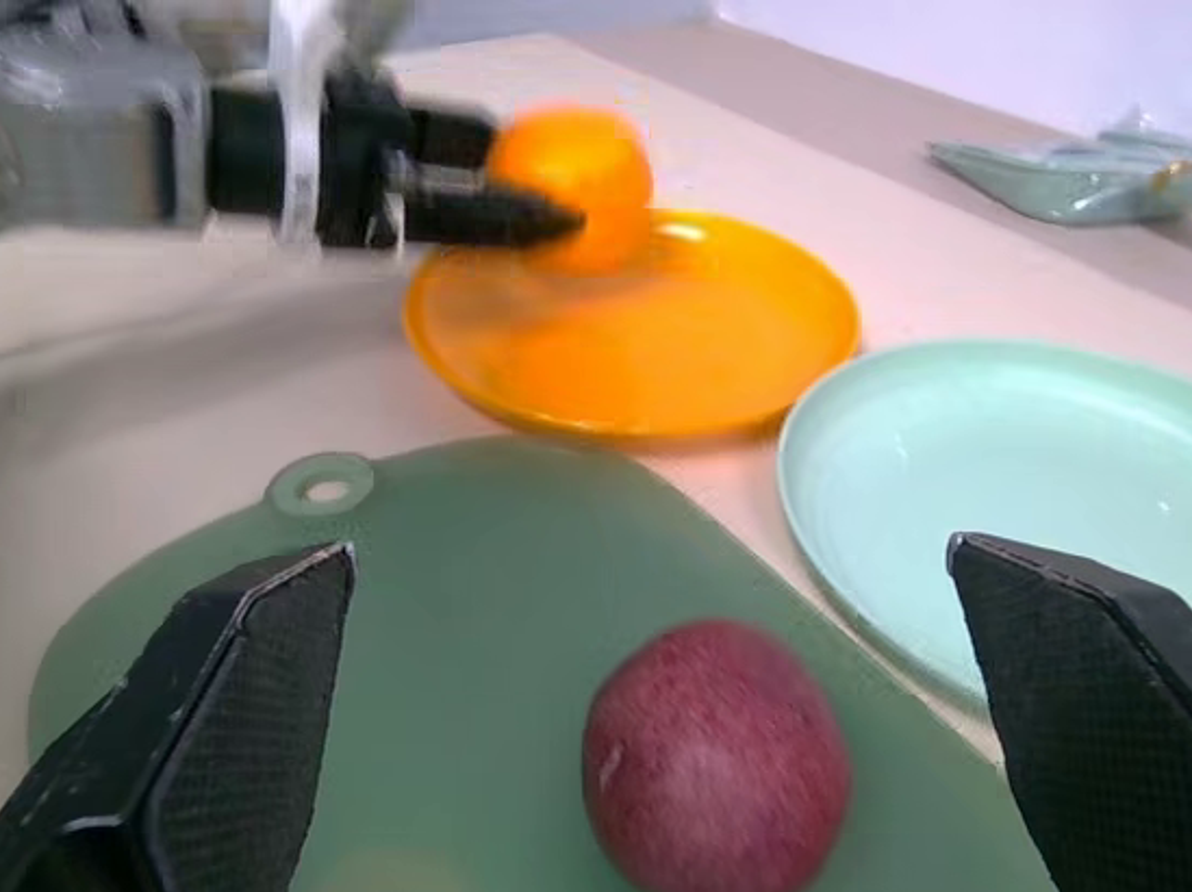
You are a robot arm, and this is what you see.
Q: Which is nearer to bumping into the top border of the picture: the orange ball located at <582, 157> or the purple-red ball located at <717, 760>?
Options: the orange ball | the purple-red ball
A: the orange ball
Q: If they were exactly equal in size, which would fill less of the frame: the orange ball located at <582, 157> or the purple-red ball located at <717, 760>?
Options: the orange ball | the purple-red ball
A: the orange ball
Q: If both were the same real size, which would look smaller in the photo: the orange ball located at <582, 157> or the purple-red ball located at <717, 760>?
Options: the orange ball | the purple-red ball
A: the orange ball
